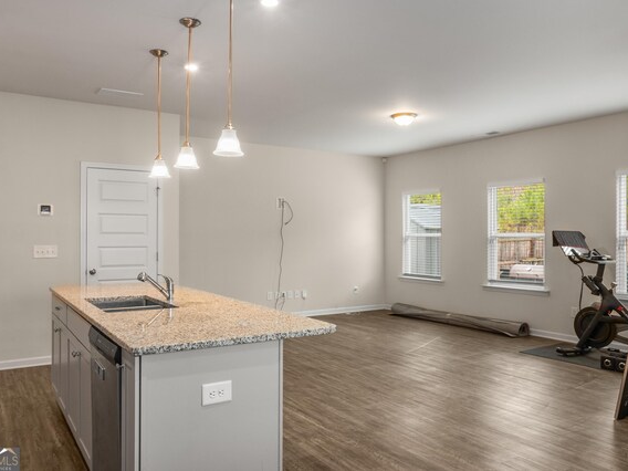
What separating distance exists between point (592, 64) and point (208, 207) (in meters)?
4.76

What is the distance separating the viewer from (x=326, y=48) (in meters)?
3.66

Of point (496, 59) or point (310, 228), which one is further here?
point (310, 228)

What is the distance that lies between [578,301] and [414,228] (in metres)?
2.88

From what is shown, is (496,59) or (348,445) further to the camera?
(496,59)

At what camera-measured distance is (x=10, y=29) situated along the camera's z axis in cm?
329

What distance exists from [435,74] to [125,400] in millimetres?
3533

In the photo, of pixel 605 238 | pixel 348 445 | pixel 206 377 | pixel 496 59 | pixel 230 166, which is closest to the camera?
pixel 206 377

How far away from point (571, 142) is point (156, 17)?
199 inches

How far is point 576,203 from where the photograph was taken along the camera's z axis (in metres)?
6.04

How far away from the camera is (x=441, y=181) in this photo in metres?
7.72

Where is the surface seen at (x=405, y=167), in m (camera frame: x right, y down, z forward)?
(1.51, -1.13, 8.36)

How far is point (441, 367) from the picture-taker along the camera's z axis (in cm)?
488

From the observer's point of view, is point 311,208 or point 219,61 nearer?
point 219,61

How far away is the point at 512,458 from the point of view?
2881 millimetres

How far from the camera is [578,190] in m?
6.02

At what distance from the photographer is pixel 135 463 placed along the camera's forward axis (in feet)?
6.14

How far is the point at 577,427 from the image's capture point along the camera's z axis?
132 inches

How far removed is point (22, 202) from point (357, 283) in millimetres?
5194

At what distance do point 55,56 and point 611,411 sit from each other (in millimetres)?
4895

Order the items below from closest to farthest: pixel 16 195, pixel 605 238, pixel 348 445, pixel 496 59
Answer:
pixel 348 445, pixel 496 59, pixel 16 195, pixel 605 238

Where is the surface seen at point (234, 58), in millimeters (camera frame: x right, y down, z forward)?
(-609, -1366, 3853)

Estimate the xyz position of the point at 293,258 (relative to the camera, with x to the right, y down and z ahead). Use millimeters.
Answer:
(-316, 348, 7714)
